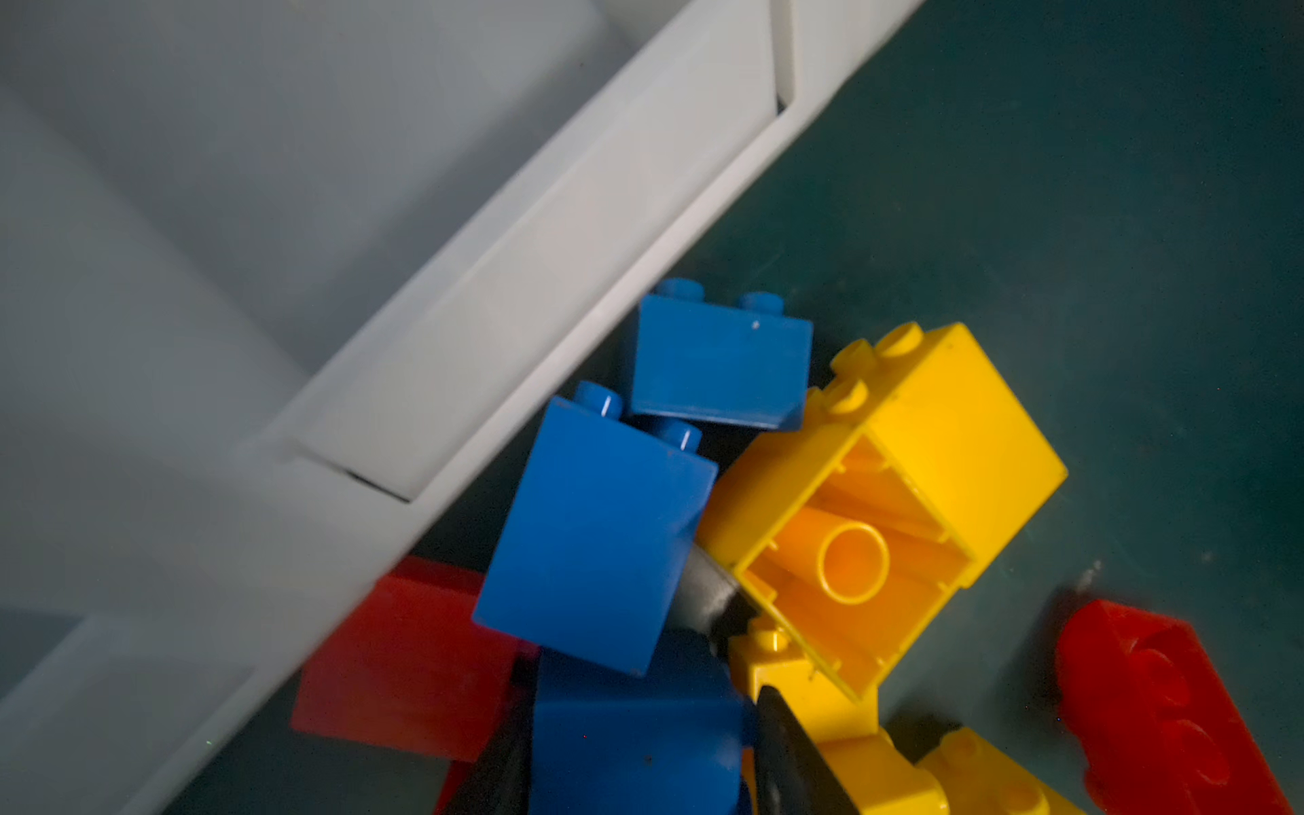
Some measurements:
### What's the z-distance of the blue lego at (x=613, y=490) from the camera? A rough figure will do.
8 cm

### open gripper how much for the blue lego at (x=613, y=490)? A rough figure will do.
3 cm

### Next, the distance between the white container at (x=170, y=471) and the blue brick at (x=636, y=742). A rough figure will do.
8 cm

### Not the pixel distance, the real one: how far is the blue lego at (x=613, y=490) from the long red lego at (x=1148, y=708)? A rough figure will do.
15 cm

